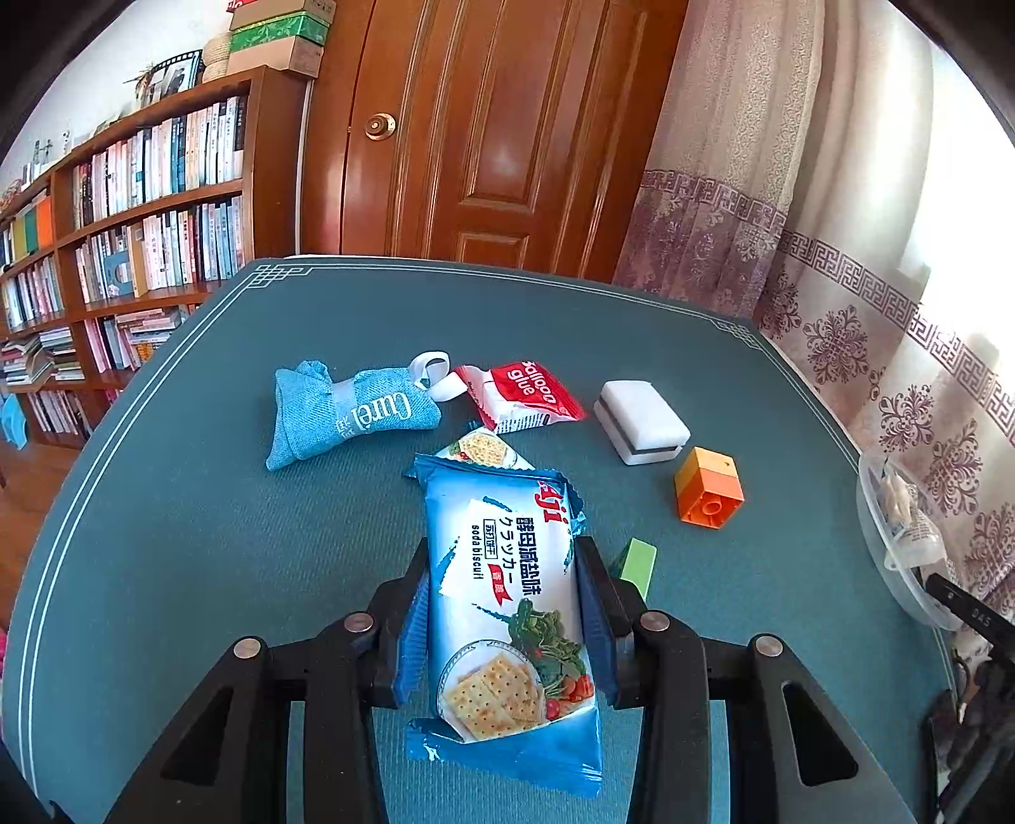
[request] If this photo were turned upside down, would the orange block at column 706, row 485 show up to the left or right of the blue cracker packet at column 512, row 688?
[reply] left
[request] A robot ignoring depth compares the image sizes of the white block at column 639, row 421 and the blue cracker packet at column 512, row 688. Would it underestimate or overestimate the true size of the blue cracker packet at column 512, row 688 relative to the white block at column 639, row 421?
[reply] overestimate
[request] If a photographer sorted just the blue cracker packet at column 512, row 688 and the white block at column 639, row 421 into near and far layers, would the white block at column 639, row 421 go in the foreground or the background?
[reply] the background
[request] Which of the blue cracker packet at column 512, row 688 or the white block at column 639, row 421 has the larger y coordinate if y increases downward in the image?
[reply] the blue cracker packet
